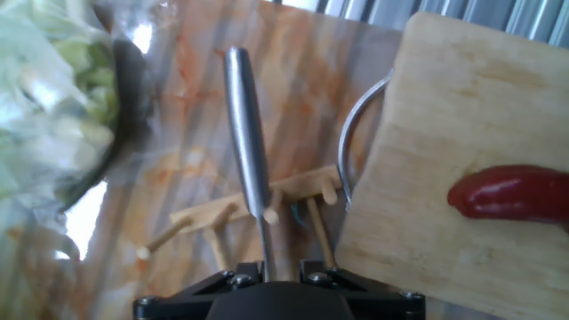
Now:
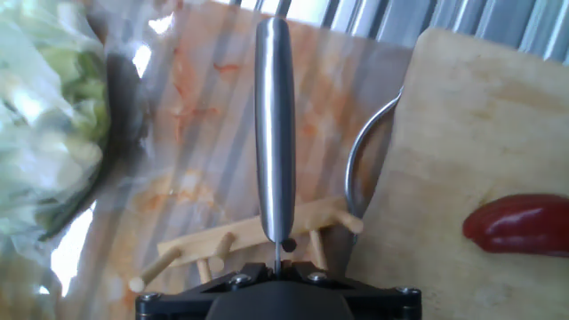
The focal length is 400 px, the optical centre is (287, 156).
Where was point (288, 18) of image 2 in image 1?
[284, 4]
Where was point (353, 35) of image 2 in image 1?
[346, 18]
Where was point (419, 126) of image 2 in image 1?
[407, 104]
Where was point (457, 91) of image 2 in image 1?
[444, 70]
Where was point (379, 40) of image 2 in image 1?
[371, 23]
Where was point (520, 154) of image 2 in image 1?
[502, 128]
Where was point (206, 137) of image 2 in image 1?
[209, 118]
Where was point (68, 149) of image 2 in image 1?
[82, 134]
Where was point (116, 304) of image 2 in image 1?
[129, 268]
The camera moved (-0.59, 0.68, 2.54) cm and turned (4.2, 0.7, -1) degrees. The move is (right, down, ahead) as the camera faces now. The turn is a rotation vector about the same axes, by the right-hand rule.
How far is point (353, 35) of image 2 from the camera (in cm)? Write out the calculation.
Same point in image 1: (346, 18)
Lens distortion: small
Corrected for the turn = (346, 18) rotated by (-4.2, -0.7, 1) degrees = (342, 51)
Shift in y = 51 − 35 = 16 px
Pixels from centre = 51 − 156 = -105 px
Depth = (focal length × move down − pixels from centre × move ahead) ÷ shift = (400 × 0.68 − (-105) × 2.54) ÷ 16 = (272 − (-266.7)) ÷ 16 = 538.7 ÷ 16 = 33.7 cm
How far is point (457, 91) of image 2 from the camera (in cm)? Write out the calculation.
Same point in image 1: (444, 70)
Lens distortion: small
Corrected for the turn = (444, 70) rotated by (-4.2, -0.7, 1) degrees = (438, 103)
Shift in x = 438 − 457 = -19 px
Pixels from centre = 438 − 287 = 151 px
Depth = (focal length × move right − pixels from centre × move ahead) ÷ shift = (400 × (-0.59) − 151 × 2.54) ÷ (-19) = (-236 − 383.54) ÷ (-19) = -619.54 ÷ (-19) = 32.6 cm
